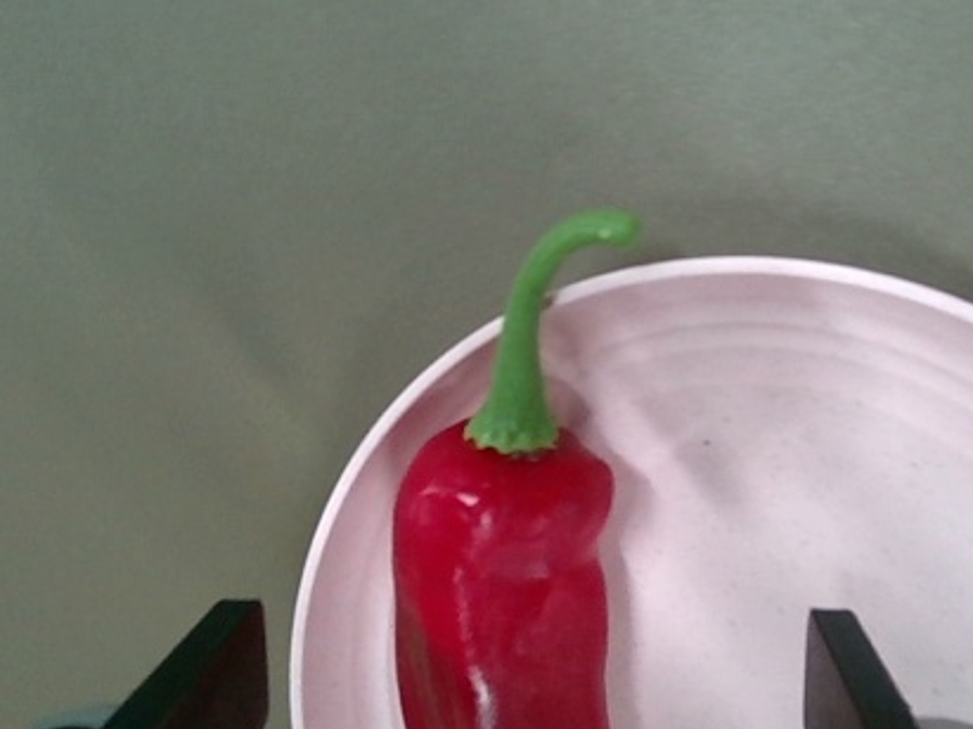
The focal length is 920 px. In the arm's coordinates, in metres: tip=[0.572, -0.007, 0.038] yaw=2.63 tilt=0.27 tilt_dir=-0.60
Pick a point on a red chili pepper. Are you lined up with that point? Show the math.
Red chili pepper: pixel (505, 644)
Spot straight below the gripper: (551, 640)
Gap right in the picture: about -0.008 m
Gap up in the picture: about 0.000 m
Picture right, in the arm's axes = (cos(yaw), sin(yaw)) = (cos(2.63), sin(2.63)) = (-0.872, 0.490)
Picture up, in the arm's axes = (-sin(yaw), cos(yaw)) = (-0.490, -0.872)
Move = gap right * picture right + gap up * picture up = -0.008 * (-0.872, 0.490) + 0.000 * (-0.490, -0.872) = (0.007, -0.004) m
Target = tip + move = (0.572, -0.007) + (0.007, -0.004) = (0.579, -0.011) m
Distance to move = sqrt(0.007^2 + (-0.004)^2) = 0.008 m
Lined up (within 0.02 m)? 0.008 < 0.02, so yes
